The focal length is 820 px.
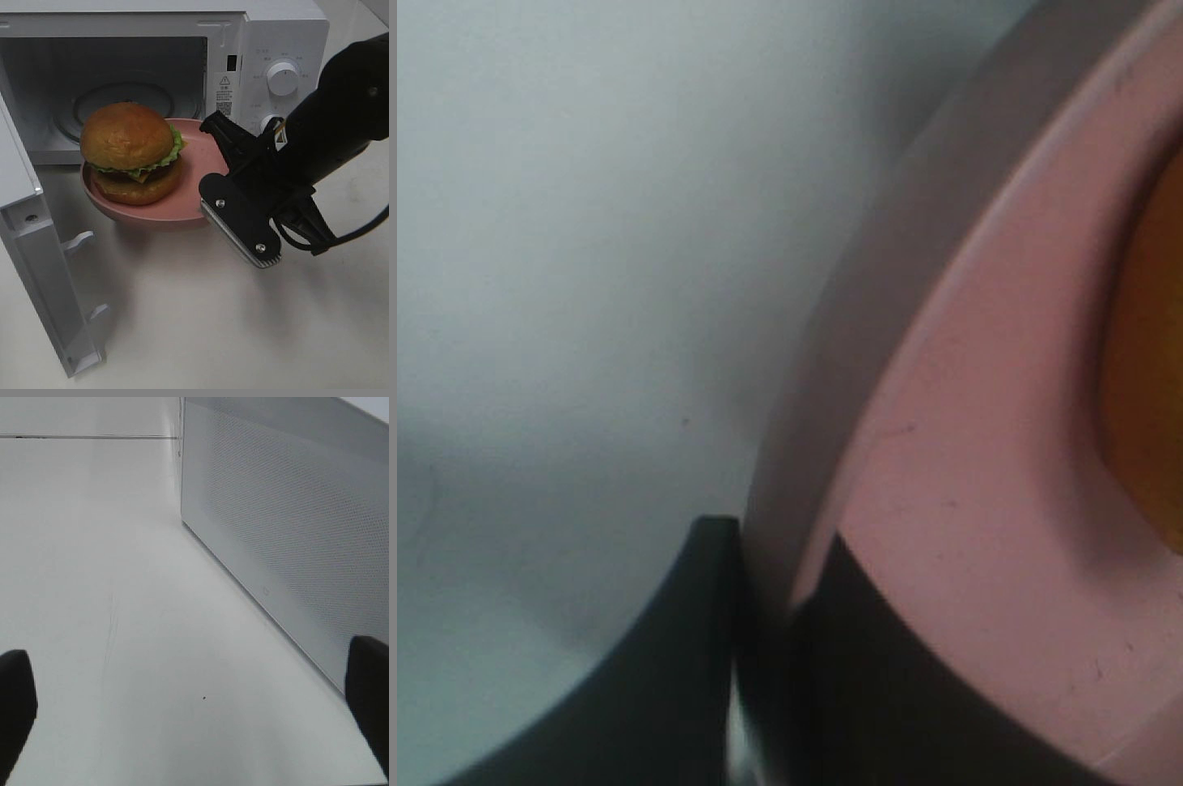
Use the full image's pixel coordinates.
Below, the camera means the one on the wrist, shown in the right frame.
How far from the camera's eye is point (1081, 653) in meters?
0.152

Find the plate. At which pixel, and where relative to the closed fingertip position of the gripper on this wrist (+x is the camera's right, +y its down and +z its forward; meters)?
(954, 493), offset (0.028, -0.012, -0.001)

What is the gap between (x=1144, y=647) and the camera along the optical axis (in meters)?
0.160

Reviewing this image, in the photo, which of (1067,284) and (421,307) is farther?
(421,307)

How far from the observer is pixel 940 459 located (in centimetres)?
11.6

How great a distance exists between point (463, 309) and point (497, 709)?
11.8 centimetres

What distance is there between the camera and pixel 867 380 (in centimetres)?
7.6

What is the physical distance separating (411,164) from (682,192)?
2.44 inches

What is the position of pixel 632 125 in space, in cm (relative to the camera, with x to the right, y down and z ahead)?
(-3.7, -6.3, 18.8)

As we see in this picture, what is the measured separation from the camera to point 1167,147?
4.53 inches

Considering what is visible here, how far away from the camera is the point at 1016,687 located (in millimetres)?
146

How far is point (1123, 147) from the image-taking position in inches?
4.30

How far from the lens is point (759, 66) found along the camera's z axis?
0.653 feet

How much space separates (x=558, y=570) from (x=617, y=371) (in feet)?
0.194

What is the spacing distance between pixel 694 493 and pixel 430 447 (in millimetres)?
75

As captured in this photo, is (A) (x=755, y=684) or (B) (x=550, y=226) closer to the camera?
(A) (x=755, y=684)

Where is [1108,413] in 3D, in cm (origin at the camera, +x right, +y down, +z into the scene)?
(4.9, 0.3, 13.0)

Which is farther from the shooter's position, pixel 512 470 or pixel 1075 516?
pixel 512 470
